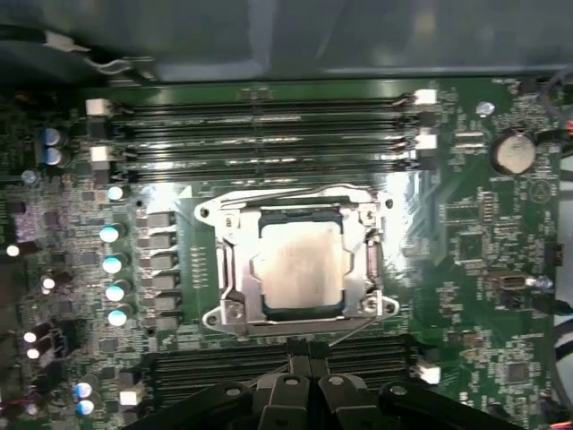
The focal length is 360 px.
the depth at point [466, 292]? 194 millimetres
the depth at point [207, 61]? 159 millimetres
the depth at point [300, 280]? 179 millimetres
